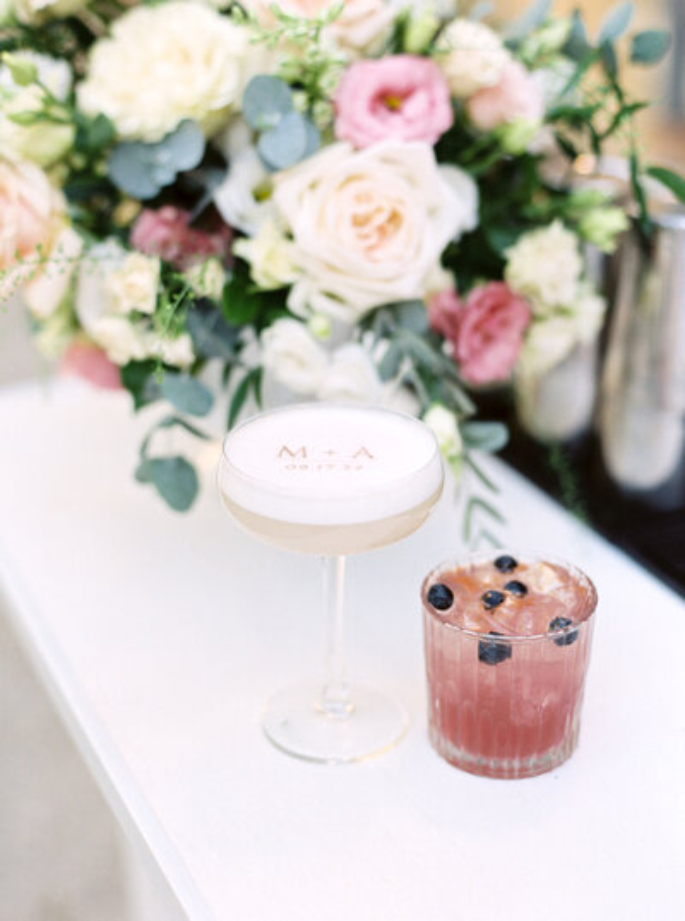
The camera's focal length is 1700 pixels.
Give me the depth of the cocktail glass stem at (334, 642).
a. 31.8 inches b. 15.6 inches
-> a. 31.8 inches
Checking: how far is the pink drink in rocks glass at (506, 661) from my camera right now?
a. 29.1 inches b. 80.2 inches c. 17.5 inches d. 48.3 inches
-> a. 29.1 inches
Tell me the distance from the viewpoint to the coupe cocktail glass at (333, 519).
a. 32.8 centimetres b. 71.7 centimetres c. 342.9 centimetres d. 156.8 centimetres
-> b. 71.7 centimetres
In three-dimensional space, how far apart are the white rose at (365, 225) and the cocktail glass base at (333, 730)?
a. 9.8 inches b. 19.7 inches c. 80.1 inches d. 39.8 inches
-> a. 9.8 inches
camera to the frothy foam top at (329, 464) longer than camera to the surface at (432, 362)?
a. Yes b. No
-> b. No
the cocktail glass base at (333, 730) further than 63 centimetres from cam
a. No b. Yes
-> b. Yes
